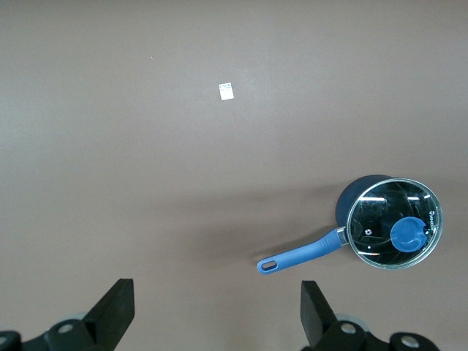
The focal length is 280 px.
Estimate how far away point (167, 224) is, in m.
0.60
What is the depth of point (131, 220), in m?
0.60
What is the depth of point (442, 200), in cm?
57.9
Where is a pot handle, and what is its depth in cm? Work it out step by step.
Position in the image: (333, 240)
Opposite edges: (259, 271), (345, 235)
Size in pixels = √((345 − 259)² + (271 − 235)²) = 93 px
Physical size ≈ 17.1 cm
Distance = focal length × physical size ÷ size in pixels = 280 × 17.1 ÷ 93 = 51.5 cm
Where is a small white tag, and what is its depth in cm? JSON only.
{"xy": [227, 93], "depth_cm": 55.7}
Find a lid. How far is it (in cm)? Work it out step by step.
Position in the image: (393, 228)
Opposite edges: (347, 223), (442, 223)
Size in pixels = 442 − 347 = 95 px
Physical size ≈ 17.1 cm
Distance = focal length × physical size ÷ size in pixels = 280 × 17.1 ÷ 95 = 50.4 cm
